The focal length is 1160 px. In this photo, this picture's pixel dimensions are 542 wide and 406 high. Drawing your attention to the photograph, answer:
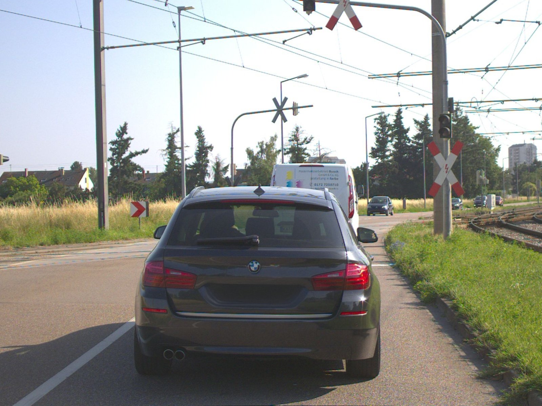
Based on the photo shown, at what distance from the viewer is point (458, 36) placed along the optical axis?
96.0 ft

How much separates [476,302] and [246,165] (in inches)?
1747

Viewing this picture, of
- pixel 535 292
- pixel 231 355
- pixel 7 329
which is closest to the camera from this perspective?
pixel 231 355

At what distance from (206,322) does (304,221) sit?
3.16 ft

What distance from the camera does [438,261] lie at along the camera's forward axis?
59.7 feet

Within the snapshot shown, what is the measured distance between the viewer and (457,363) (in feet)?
32.2

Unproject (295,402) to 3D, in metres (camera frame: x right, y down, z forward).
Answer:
(0.17, 1.38, 8.09)

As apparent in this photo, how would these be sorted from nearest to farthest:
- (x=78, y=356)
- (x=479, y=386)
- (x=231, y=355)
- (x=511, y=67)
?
(x=231, y=355) < (x=479, y=386) < (x=78, y=356) < (x=511, y=67)

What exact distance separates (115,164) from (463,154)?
13.3 m

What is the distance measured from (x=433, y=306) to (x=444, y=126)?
50.9ft

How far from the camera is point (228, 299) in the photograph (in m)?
7.96

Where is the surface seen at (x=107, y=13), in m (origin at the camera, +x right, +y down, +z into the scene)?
(-5.02, -5.78, 35.67)

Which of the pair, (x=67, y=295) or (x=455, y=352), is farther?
(x=67, y=295)

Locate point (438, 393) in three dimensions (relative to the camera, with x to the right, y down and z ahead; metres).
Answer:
(1.22, 1.38, 8.43)

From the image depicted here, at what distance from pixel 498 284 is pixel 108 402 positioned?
717 centimetres

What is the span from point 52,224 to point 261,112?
22765 millimetres

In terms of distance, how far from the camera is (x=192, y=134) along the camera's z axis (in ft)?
150

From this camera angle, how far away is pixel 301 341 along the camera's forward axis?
25.6 ft

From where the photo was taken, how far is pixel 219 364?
7845mm

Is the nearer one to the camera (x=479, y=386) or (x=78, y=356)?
(x=479, y=386)

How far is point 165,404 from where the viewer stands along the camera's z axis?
794cm

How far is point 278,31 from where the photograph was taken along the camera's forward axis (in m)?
33.0

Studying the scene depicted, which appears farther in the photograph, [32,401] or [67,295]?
[67,295]
